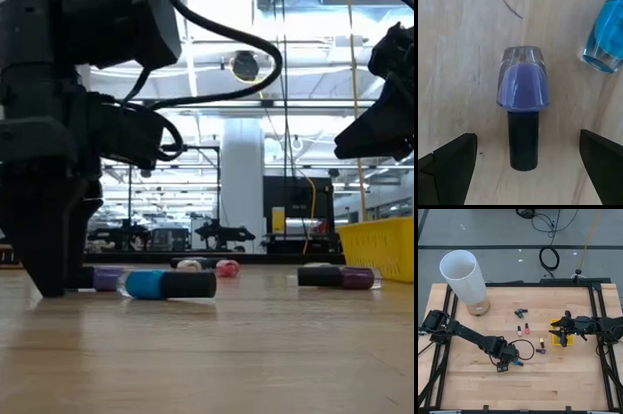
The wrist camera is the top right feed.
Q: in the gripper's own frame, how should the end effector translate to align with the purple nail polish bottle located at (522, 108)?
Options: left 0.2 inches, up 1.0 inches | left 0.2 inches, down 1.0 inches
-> left 0.2 inches, up 1.0 inches
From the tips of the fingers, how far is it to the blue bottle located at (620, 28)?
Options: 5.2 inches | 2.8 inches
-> 2.8 inches
